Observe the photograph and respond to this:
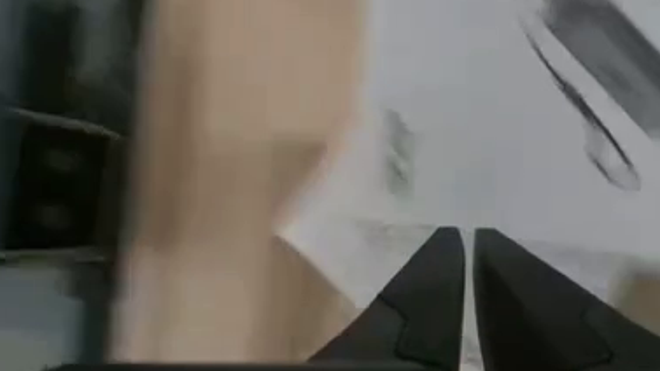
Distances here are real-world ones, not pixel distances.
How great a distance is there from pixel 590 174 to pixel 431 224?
5.0 centimetres

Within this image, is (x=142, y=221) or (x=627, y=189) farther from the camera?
(x=142, y=221)

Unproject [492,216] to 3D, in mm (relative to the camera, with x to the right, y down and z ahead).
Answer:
(49, 9, 167)

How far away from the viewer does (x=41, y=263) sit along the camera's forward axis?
18.9 cm

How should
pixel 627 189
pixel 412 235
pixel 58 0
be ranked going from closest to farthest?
pixel 627 189 → pixel 412 235 → pixel 58 0

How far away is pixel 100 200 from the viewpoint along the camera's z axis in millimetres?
203

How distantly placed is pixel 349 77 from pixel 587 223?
88 millimetres

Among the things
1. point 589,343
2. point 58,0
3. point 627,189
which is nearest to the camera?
point 589,343

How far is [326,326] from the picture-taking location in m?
0.187

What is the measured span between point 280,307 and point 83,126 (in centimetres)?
8.7

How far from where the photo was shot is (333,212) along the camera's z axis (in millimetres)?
189

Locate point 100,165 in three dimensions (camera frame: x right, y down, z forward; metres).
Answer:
(-0.075, -0.007, 0.202)

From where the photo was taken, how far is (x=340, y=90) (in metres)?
0.190

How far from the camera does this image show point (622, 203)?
0.151 m

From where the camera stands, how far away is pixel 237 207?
0.669 ft

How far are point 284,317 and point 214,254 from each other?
0.034 meters

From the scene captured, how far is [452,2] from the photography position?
0.176 meters

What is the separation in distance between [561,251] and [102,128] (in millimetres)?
154

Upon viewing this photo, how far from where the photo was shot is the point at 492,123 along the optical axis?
168 mm

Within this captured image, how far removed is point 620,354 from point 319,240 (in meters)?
0.136

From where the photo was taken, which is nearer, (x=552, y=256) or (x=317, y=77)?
(x=552, y=256)

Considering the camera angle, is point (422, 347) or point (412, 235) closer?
point (422, 347)

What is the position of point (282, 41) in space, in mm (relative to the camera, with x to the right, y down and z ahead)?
(-16, -50, 201)
